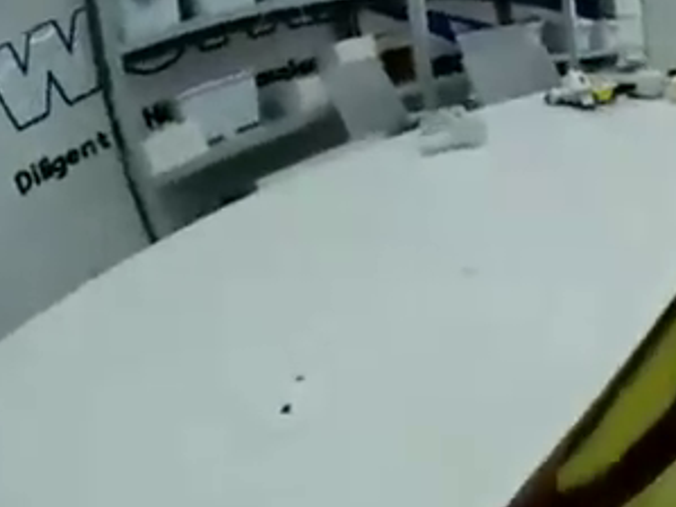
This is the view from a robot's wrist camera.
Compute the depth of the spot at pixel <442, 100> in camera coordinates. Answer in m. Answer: 2.578
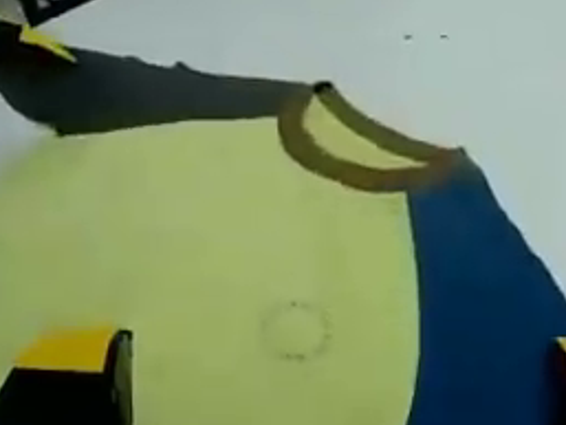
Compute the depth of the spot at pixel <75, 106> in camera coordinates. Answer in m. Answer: 0.382
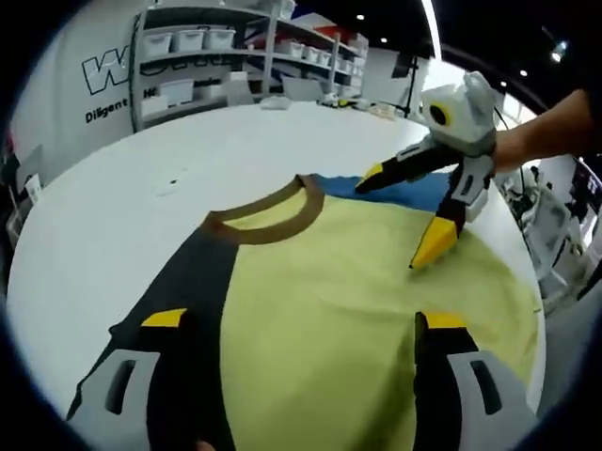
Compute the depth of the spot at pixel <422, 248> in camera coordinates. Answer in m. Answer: 0.136
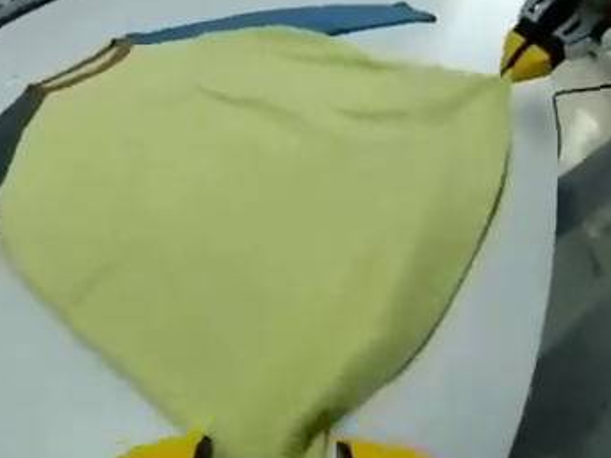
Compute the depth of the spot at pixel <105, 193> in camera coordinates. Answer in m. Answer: 0.201
